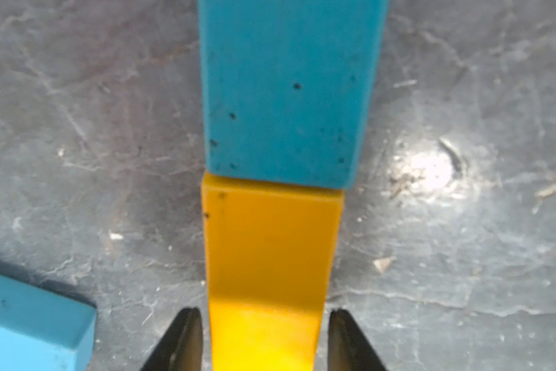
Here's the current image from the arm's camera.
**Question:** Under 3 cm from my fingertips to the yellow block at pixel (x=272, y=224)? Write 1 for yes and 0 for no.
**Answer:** 0

